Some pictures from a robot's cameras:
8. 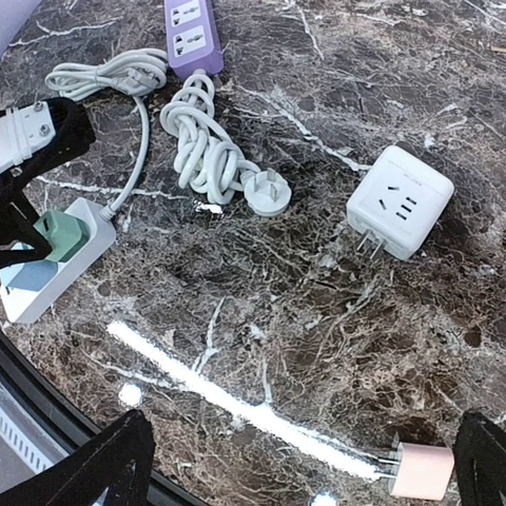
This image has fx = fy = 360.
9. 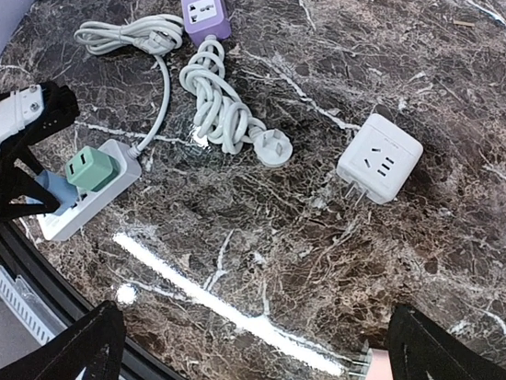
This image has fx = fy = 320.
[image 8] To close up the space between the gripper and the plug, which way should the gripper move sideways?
right
